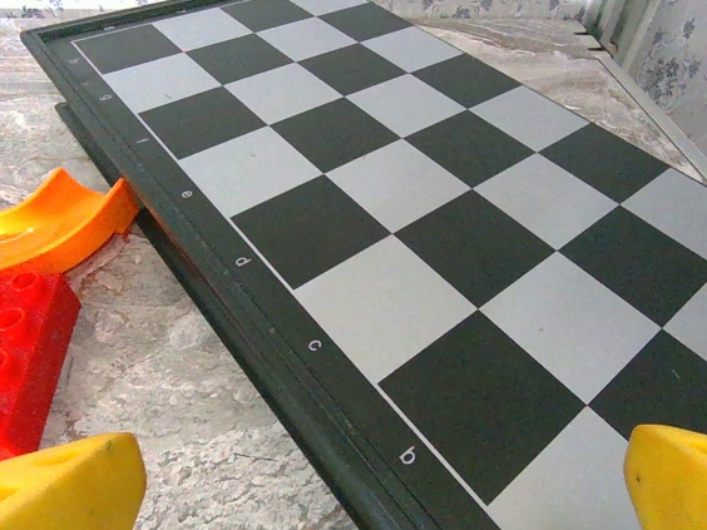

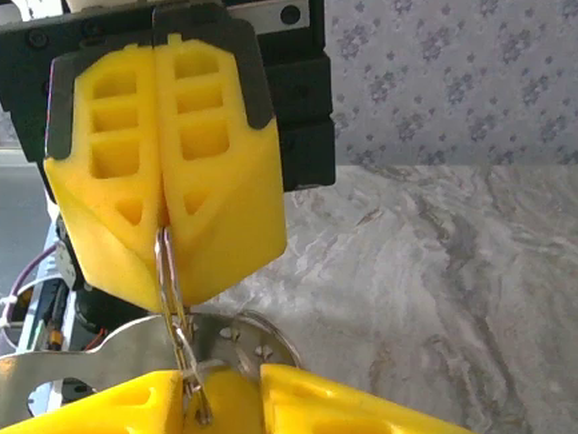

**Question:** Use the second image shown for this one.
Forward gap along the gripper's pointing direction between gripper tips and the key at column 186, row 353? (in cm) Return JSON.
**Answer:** {"estimate_cm": 0.7}

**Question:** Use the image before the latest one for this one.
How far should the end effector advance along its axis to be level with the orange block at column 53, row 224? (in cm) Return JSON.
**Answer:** {"estimate_cm": 12.2}

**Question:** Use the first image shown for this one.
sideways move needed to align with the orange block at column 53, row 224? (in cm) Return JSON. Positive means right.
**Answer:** {"right_cm": -13.7}

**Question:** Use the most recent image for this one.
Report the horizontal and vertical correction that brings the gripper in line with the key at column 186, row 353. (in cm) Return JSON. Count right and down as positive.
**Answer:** {"right_cm": -0.7, "down_cm": -0.3}

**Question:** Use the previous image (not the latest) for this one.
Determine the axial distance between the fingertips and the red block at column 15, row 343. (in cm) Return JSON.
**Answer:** {"estimate_cm": 6.1}

